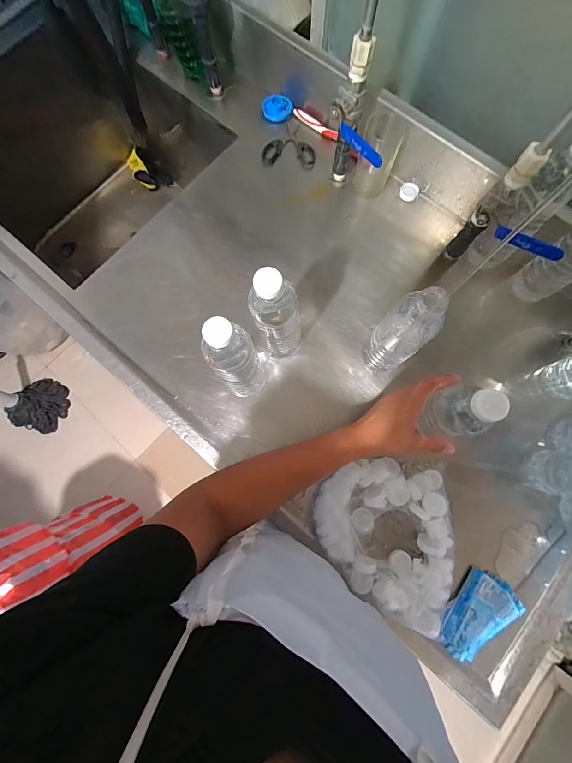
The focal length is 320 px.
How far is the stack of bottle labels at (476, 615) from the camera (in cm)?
44.1
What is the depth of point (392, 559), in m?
0.435
